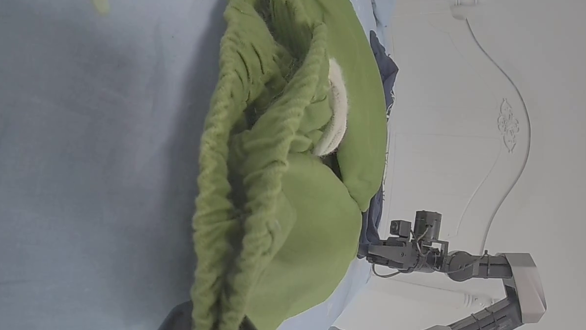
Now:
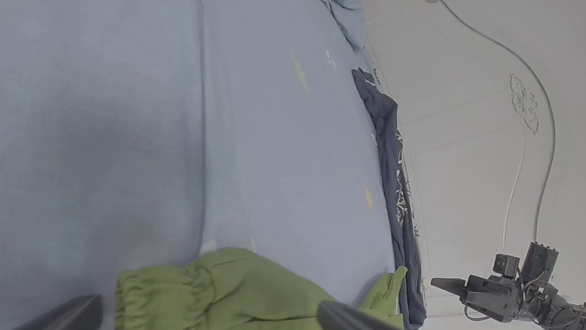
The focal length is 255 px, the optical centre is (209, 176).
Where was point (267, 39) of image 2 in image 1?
out of view
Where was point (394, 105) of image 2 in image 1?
[395, 68]
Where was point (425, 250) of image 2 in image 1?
[386, 216]
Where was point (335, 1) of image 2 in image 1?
out of view
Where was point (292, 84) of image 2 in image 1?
out of view
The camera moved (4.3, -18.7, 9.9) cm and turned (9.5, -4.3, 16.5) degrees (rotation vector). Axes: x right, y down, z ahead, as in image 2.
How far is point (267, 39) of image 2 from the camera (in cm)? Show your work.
In image 1: out of view, so can't triangulate
Depth by eye: about 22.2 cm
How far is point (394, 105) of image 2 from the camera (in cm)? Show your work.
In image 1: (395, 68)
Lens distortion: too large to triangulate
Depth by eye: about 52.4 cm
